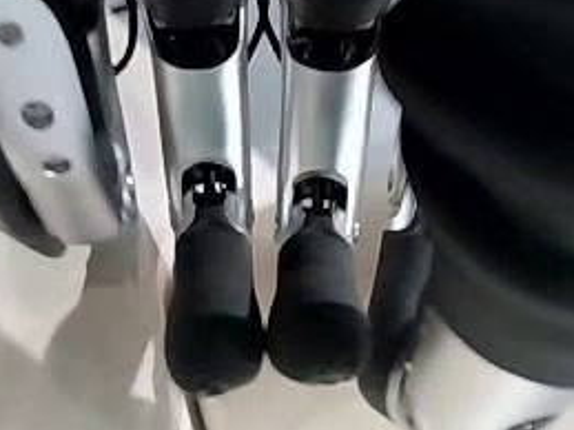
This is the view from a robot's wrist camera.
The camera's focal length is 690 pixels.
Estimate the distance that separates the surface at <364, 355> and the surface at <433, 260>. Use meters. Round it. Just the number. 0.04
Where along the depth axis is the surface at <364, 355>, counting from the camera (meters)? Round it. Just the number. 0.12
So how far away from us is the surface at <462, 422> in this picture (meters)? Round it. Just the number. 0.10
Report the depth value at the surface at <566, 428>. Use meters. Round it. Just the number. 0.15
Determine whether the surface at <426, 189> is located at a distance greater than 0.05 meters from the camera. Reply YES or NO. YES
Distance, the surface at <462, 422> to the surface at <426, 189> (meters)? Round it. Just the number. 0.04
